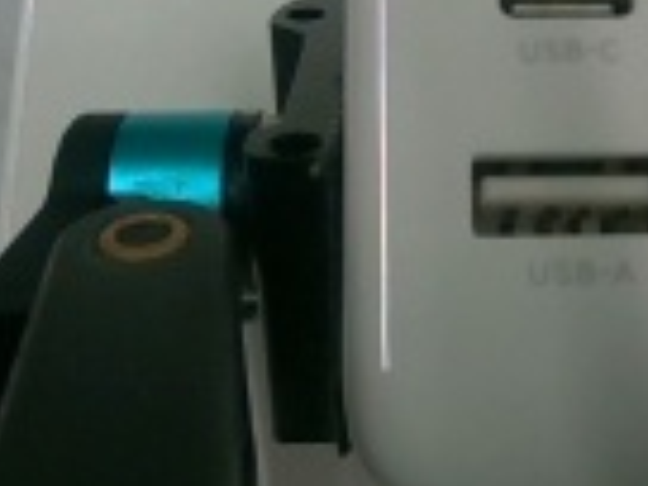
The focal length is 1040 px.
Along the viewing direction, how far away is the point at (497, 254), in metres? Around 0.072 m
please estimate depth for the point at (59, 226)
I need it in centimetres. Around 8.9 cm
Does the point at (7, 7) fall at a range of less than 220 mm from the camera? Yes
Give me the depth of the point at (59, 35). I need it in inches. Around 4.8 in
